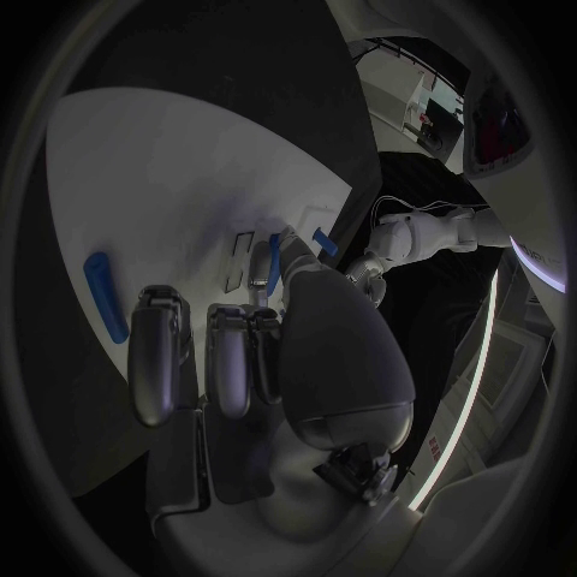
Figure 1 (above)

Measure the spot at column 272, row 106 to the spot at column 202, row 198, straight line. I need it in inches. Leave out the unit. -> 2.7
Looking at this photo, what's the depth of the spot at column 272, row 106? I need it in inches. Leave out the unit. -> 3.3
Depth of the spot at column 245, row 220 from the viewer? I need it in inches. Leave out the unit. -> 5.2
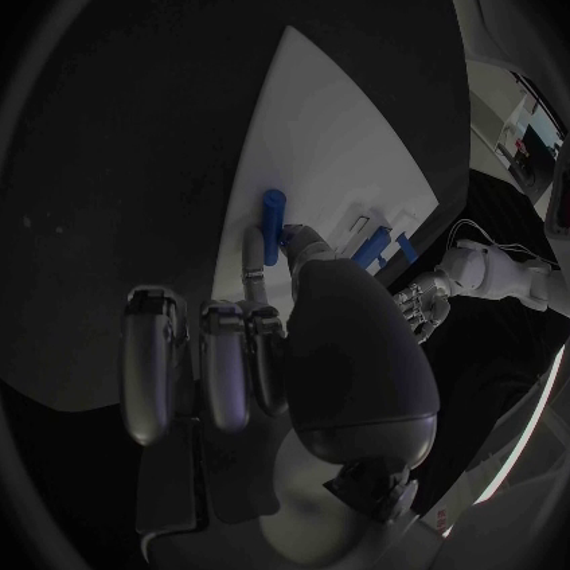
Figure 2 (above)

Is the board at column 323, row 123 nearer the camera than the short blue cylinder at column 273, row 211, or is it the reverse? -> board
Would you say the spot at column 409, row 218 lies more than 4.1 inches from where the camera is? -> Yes
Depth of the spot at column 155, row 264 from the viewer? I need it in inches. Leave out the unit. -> 4.6
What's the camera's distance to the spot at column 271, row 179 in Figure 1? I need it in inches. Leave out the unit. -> 4.9
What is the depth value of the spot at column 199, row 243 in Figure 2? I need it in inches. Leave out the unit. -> 4.9
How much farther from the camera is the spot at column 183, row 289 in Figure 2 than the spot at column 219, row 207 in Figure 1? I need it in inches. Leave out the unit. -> 1.8
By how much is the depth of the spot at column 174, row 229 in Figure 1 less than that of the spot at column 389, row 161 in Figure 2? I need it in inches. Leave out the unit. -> 2.1
